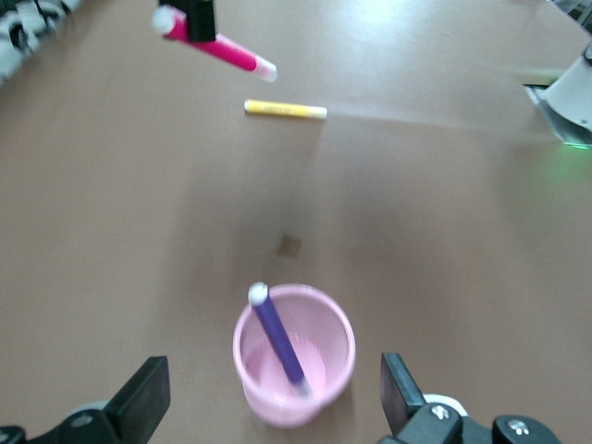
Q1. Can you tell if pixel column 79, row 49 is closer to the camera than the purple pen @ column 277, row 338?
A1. No.

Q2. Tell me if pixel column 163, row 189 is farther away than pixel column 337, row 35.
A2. No.

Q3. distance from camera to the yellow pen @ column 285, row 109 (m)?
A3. 0.59 m.

